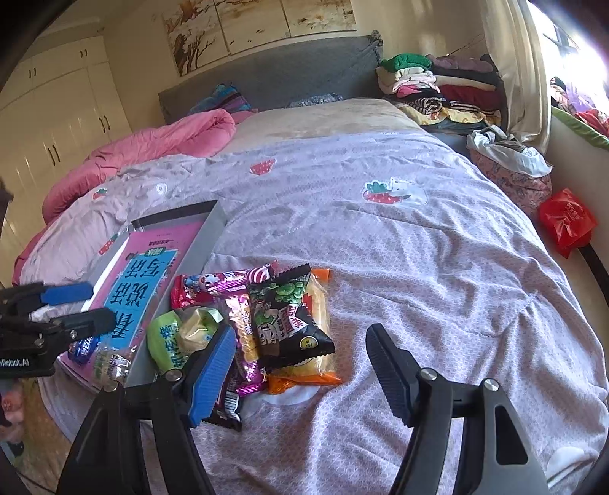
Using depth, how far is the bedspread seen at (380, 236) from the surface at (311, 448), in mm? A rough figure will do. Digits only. 202
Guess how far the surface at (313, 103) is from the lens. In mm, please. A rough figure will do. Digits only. 1438
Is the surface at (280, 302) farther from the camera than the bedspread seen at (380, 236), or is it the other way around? bedspread seen at (380, 236)
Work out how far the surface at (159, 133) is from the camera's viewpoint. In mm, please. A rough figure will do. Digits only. 821
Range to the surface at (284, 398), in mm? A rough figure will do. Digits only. 151
